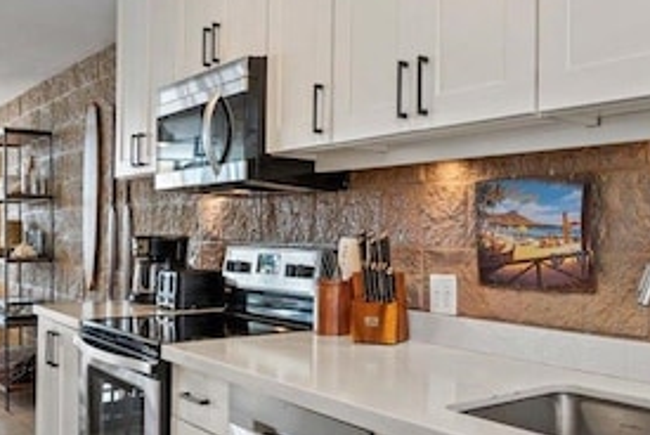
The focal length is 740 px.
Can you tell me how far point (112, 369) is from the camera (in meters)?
2.48

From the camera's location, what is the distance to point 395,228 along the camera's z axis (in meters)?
2.34

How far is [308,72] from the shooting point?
2.24 meters

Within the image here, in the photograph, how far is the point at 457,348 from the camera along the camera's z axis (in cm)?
203

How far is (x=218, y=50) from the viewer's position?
275cm

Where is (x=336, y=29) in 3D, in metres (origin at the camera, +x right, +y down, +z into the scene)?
(0.04, -0.52, 2.11)

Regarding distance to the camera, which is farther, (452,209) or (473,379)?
(452,209)

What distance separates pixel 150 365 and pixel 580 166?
4.31ft

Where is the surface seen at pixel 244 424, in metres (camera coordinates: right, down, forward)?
(-0.18, 0.49, 1.81)

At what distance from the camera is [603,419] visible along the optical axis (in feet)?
4.84

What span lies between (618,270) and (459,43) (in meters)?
0.64

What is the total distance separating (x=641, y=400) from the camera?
4.53 ft

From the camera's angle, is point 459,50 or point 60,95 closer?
point 459,50

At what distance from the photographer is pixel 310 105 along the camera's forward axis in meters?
2.21

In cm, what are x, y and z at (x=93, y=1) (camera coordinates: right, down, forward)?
(-110, -105, 393)

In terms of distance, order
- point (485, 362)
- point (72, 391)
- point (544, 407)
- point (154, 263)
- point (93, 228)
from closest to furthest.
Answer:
point (544, 407)
point (485, 362)
point (72, 391)
point (154, 263)
point (93, 228)

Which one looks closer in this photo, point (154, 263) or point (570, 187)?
point (570, 187)

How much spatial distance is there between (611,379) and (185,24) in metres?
2.13

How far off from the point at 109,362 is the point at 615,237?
5.35 ft

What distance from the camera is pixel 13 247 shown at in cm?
635

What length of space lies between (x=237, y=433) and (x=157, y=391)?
0.42m

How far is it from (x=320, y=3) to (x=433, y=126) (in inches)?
25.2

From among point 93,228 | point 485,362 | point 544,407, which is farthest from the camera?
point 93,228
